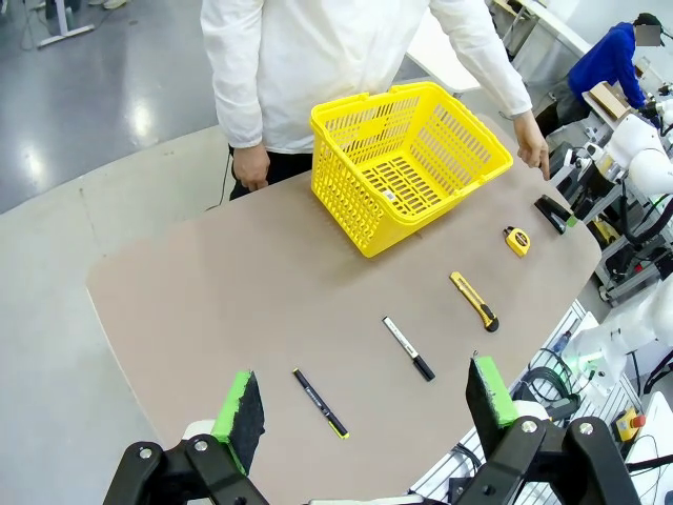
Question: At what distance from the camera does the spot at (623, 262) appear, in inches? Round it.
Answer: Its depth is about 81 in.

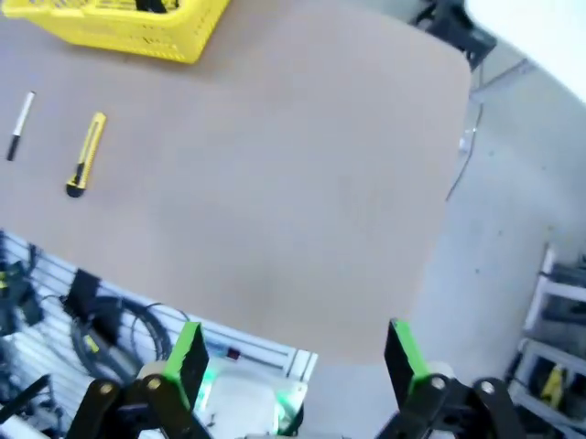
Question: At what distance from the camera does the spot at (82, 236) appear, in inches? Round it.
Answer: Its depth is about 18 in.

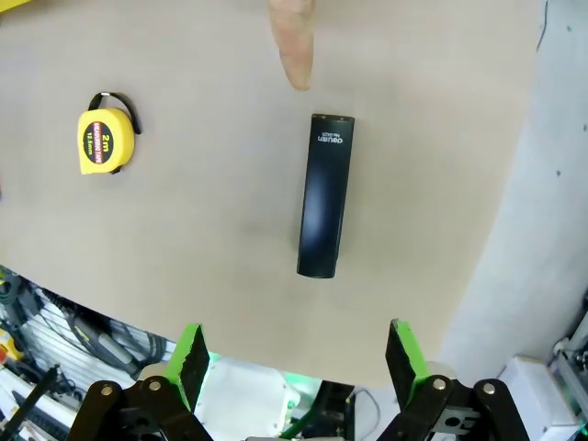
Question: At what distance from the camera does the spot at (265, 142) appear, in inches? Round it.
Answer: Its depth is about 10 in.

